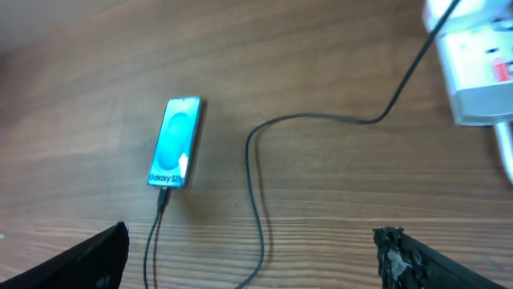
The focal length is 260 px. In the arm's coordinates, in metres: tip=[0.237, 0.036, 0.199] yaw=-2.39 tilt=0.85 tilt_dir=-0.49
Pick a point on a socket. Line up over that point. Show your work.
Socket: pixel (477, 72)
Where the gripper would land: (322, 242)
Offset right in the picture ≈ 0.169 m
Offset up in the picture ≈ 0.160 m
Picture right, in the arm's axes = (cos(yaw), sin(yaw)) = (cos(-2.39), sin(-2.39)) = (-0.731, -0.683)
Picture up, in the arm's axes = (-sin(yaw), cos(yaw)) = (0.683, -0.731)
Move = offset right × picture right + offset up × picture up = 0.169 × (-0.731, -0.683) + 0.160 × (0.683, -0.731) = (-0.014, -0.232) m
Goal = tip + move = (0.237, 0.036) + (-0.014, -0.232) = (0.223, -0.196) m
Distance to move = √((-0.014)² + (-0.232)²) = 0.232 m
Lined up to begin with (within 0.02 m)? 0.232 ≥ 0.02, so no
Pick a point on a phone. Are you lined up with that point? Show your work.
Phone: pixel (174, 143)
Where the gripper would land: (322, 242)
Offset right in the picture ≈ -0.211 m
Offset up in the picture ≈ 0.141 m
Picture right, in the arm's axes = (cos(yaw), sin(yaw)) = (cos(-2.39), sin(-2.39)) = (-0.731, -0.683)
Picture up, in the arm's axes = (-sin(yaw), cos(yaw)) = (0.683, -0.731)
Move = offset right × picture right + offset up × picture up = -0.211 × (-0.731, -0.683) + 0.141 × (0.683, -0.731) = (0.251, 0.041) m
Goal = tip + move = (0.237, 0.036) + (0.251, 0.041) = (0.488, 0.077) m
Distance to move = √(0.251² + 0.041²) = 0.254 m
Lined up (within 0.02 m)? 0.254 ≥ 0.02, so no
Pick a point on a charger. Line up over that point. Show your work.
Charger: pixel (250, 185)
Where the gripper would land: (322, 242)
Offset right in the picture ≈ -0.084 m
Offset up in the picture ≈ 0.067 m
Picture right, in the arm's axes = (cos(yaw), sin(yaw)) = (cos(-2.39), sin(-2.39)) = (-0.731, -0.683)
Picture up, in the arm's axes = (-sin(yaw), cos(yaw)) = (0.683, -0.731)
Move = offset right × picture right + offset up × picture up = -0.084 × (-0.731, -0.683) + 0.067 × (0.683, -0.731) = (0.107, 0.008) m
Goal = tip + move = (0.237, 0.036) + (0.107, 0.008) = (0.344, 0.044) m
Distance to move = √(0.107² + 0.008²) = 0.107 m
Lined up to begin with (within 0.02 m)? 0.107 ≥ 0.02, so no
